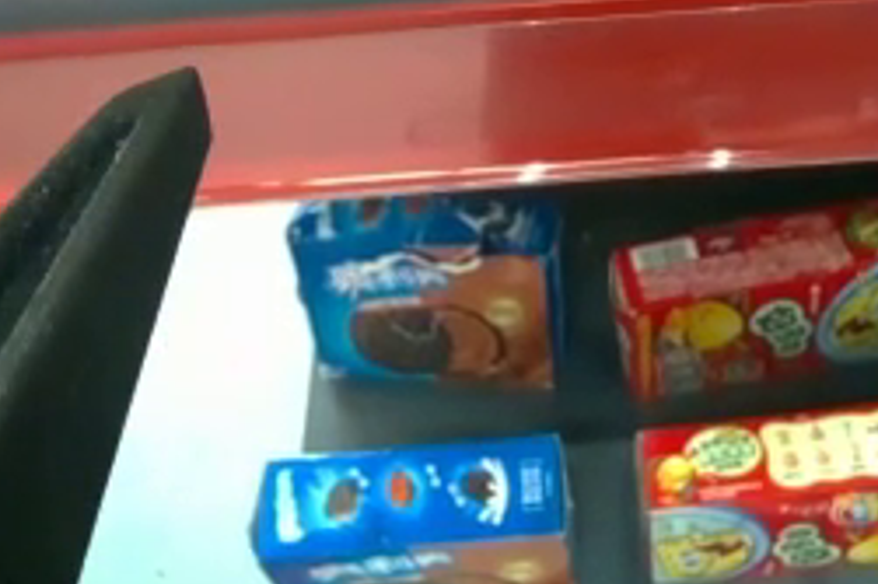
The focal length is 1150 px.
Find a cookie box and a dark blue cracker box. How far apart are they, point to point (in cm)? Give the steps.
Cookie box: pixel (757, 298), depth ≈ 53.4 cm
Dark blue cracker box: pixel (425, 271), depth ≈ 53.8 cm
Gap in the image plane ≈ 15.5 cm
Depth gap = 53.8 - 53.4 = 0.4 cm
Total distance = √(gap in the image plane² + depth gap²) = √(15.5² + 0.4²) = 15.5 cm
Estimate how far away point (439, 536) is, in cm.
46.3
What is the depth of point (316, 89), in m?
0.227
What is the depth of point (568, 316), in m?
0.596
